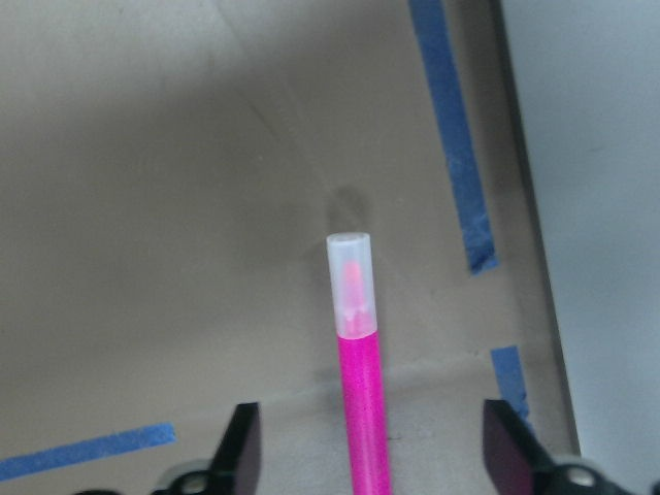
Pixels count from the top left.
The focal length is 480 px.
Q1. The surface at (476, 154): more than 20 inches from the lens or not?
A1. Nope

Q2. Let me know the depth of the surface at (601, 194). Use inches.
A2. 6 inches

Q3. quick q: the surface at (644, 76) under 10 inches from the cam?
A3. Yep

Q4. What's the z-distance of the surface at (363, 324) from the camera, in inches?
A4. 7 inches

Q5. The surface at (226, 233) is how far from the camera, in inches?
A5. 7 inches

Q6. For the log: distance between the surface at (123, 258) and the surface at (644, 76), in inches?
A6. 7 inches

